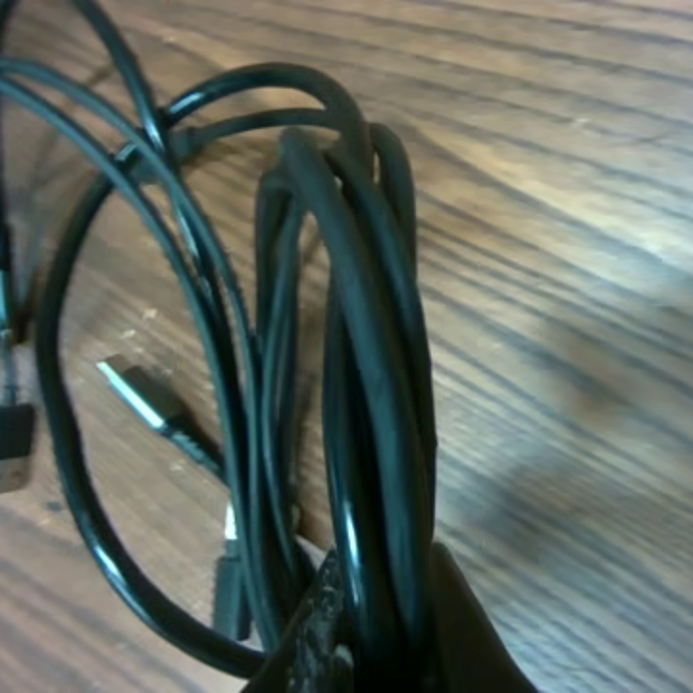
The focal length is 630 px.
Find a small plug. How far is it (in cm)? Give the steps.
Location: (6, 443)
Opposite edges: (2, 493), (11, 405)
Apparent size = sqrt((11 - 2)^2 + (493 - 405)^2) = 88 px
Real size ≈ 3.2 cm
Depth = focal length * real size / apparent size = 630 * 3.2 / 88 = 22.9 cm
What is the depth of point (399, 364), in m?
0.074
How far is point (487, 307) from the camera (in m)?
0.154
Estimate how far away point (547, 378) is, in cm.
14.8
